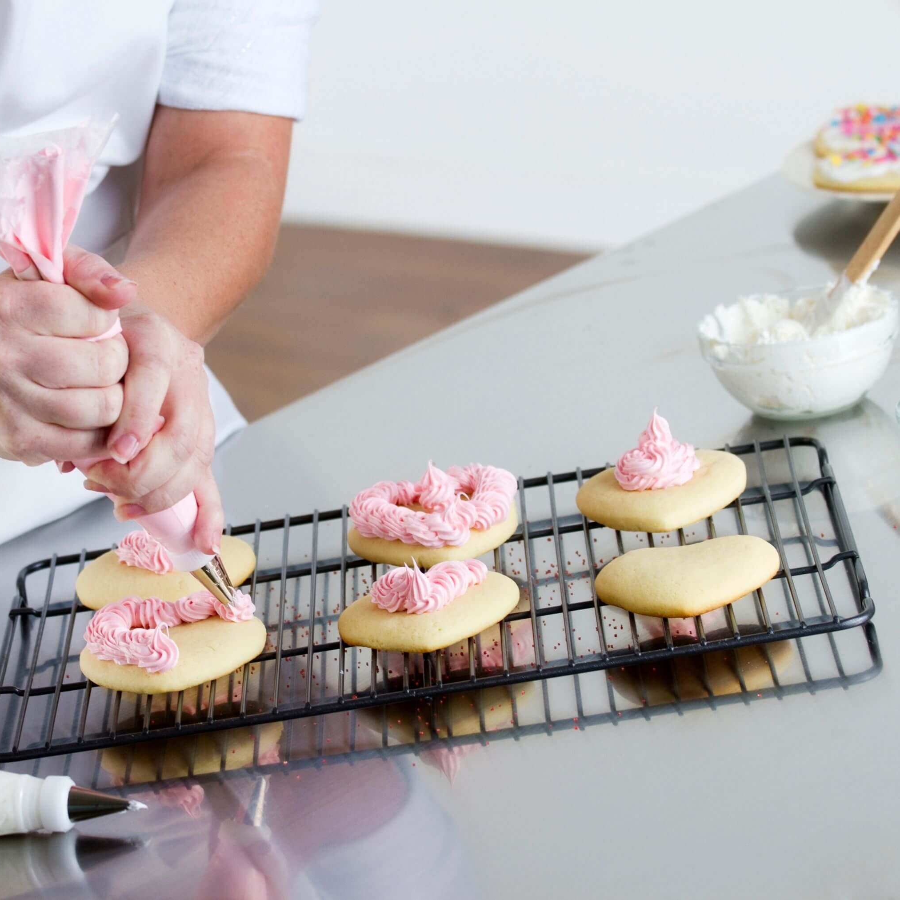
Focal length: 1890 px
Quick question, how long is the cookie with pink frosting near x=168, y=642? Roughly is fine.
roughly 9 cm

I need the length of the pink frosting swirl near x=151, y=624. Roughly is fine.
roughly 9 cm

Say the depth of the cookie with pink frosting near x=168, y=642. Roughly is fine.
roughly 94 cm

